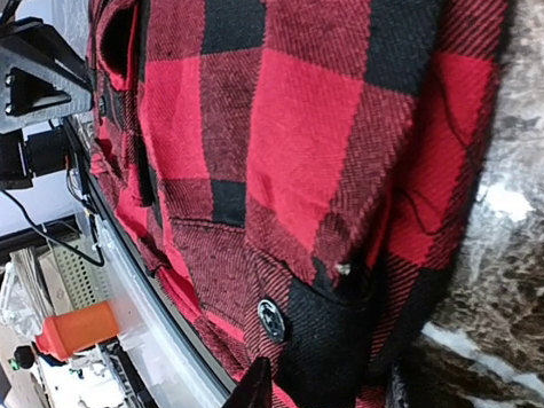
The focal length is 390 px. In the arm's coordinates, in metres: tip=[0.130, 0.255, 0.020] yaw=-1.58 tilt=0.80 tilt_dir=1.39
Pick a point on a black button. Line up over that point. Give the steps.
Black button: pixel (268, 313)
Going straight down, the gripper lands at: (329, 372)
Offset right in the image ~ -0.013 m
Offset up in the image ~ 0.017 m
Image right, in the arm's axes = (cos(yaw), sin(yaw)) = (cos(-1.58), sin(-1.58)) = (-0.009, -1.000)
Image up, in the arm's axes = (-sin(yaw), cos(yaw)) = (1.000, -0.009)
Move = offset right * image right + offset up * image up = -0.013 * (-0.009, -1.000) + 0.017 * (1.000, -0.009) = (0.017, 0.013) m
New position = tip + move = (0.130, 0.255) + (0.017, 0.013) = (0.147, 0.268) m
Distance to move = sqrt(0.017**2 + 0.013**2) = 0.021 m
Lined up before moving (within 0.02 m)? 0.021 >= 0.02, so no
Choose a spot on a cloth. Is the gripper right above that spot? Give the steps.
Cloth: pixel (294, 52)
Going straight down, the gripper lands at: (329, 372)
Offset right in the image ~ -0.005 m
Offset up in the image ~ 0.078 m
Image right, in the arm's axes = (cos(yaw), sin(yaw)) = (cos(-1.58), sin(-1.58)) = (-0.009, -1.000)
Image up, in the arm's axes = (-sin(yaw), cos(yaw)) = (1.000, -0.009)
Move = offset right * image right + offset up * image up = -0.005 * (-0.009, -1.000) + 0.078 * (1.000, -0.009) = (0.078, 0.004) m
New position = tip + move = (0.130, 0.255) + (0.078, 0.004) = (0.208, 0.259) m
Distance to move = sqrt(0.078**2 + 0.004**2) = 0.078 m
Lined up (within 0.02 m)? 0.078 >= 0.02, so no
